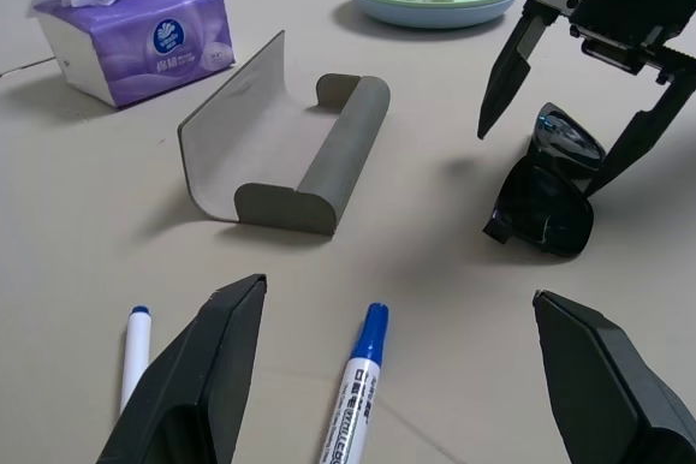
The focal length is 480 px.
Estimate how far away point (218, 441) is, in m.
0.087
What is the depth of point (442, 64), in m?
0.438
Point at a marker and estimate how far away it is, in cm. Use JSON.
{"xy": [349, 426], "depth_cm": 17.5}
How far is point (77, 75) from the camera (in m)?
0.389
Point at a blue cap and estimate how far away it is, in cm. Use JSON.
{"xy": [370, 344], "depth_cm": 20.2}
